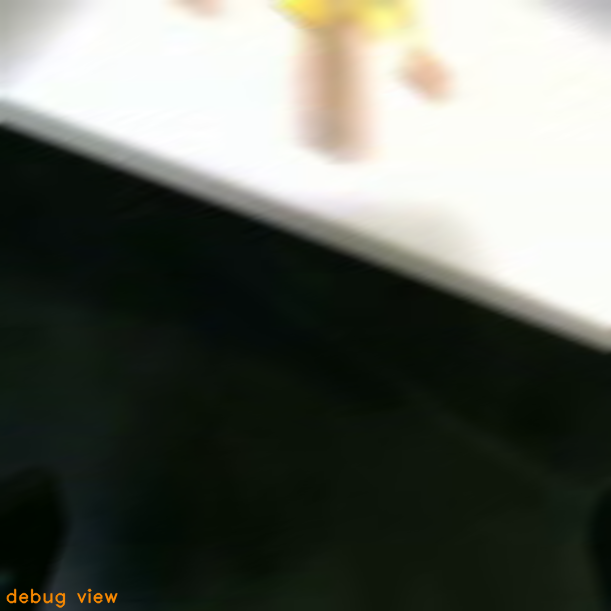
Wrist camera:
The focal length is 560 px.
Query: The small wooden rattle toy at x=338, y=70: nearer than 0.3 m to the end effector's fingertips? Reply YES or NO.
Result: YES
